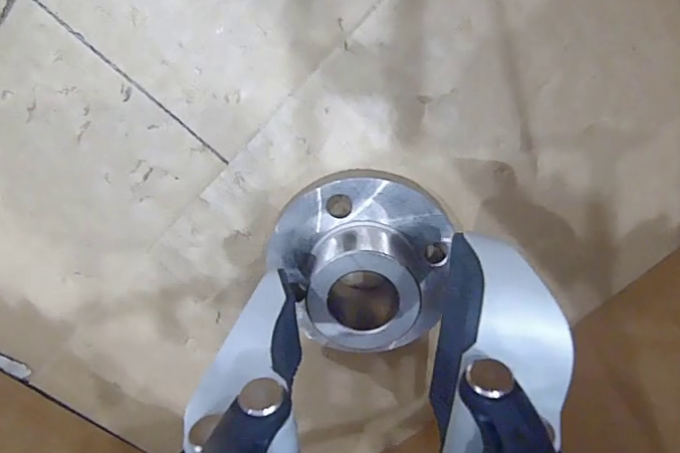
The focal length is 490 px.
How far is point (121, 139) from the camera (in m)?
0.131
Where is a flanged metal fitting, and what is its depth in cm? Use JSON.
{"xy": [367, 240], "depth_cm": 13.5}
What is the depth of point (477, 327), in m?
0.094
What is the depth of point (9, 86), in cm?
12.3
